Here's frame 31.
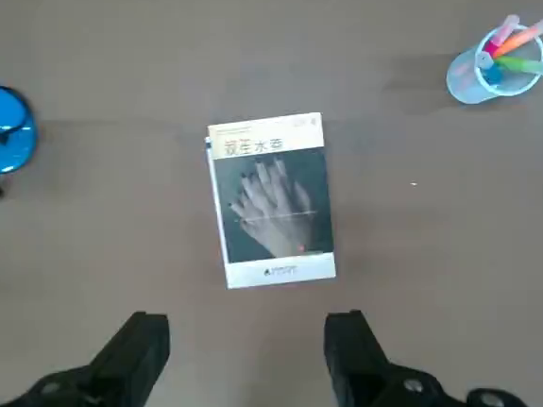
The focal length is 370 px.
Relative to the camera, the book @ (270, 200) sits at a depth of 55.3 centimeters.
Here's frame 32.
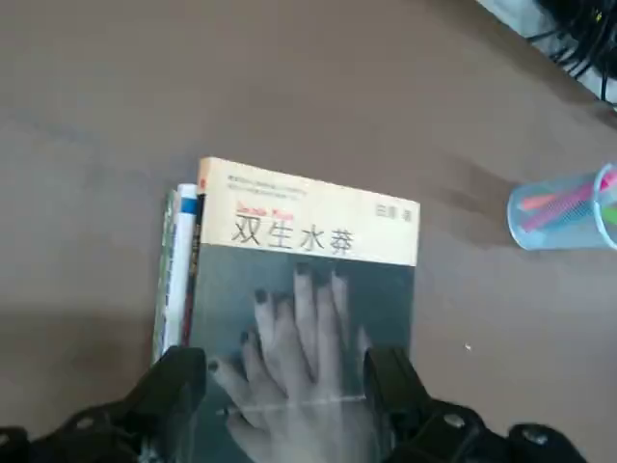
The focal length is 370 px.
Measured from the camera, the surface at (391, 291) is 27.9 centimeters away.
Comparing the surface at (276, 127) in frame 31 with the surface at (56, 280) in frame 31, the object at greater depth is the surface at (56, 280) in frame 31.
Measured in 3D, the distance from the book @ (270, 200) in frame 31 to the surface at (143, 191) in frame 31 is 22.0 centimeters.
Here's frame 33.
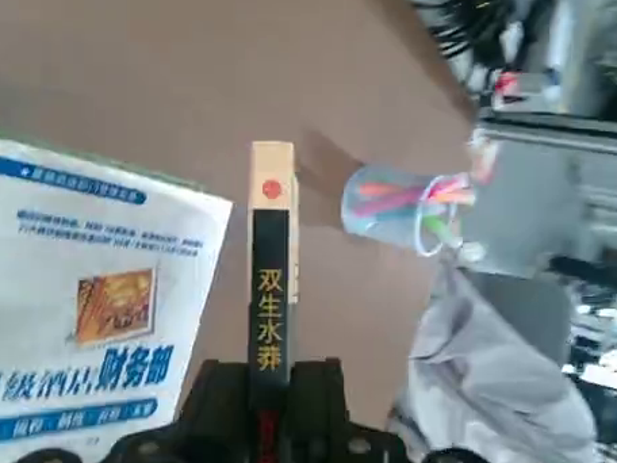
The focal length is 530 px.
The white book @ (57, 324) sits 30.2 centimeters from the camera.
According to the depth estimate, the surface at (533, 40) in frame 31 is 47.3 centimeters from the camera.
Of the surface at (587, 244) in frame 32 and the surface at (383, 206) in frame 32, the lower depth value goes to the surface at (383, 206) in frame 32.
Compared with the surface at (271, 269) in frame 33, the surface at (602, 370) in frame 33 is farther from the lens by 518.8 centimeters.
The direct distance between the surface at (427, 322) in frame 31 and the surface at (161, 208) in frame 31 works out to 49.3 centimeters.
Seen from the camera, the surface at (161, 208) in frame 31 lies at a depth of 61.1 centimeters.
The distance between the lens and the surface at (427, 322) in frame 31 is 62.3 centimeters.
